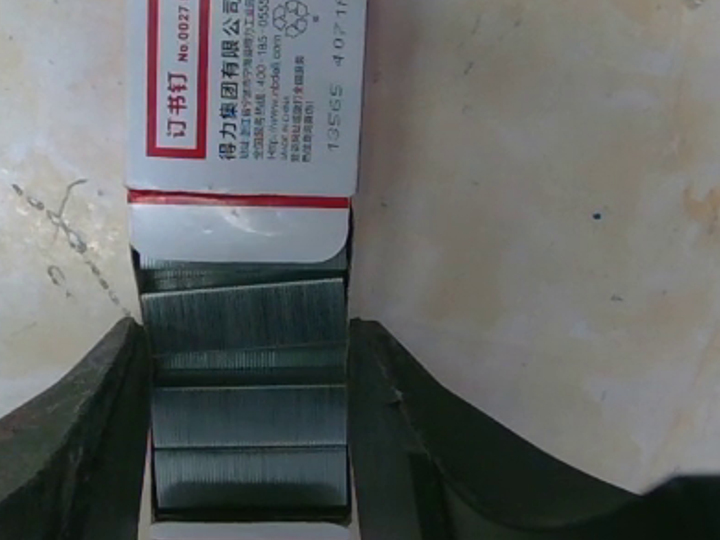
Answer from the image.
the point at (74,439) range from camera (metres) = 0.087
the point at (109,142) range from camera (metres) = 0.139
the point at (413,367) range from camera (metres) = 0.117
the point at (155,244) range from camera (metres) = 0.132
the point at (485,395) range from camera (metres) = 0.159
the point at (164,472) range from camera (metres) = 0.149
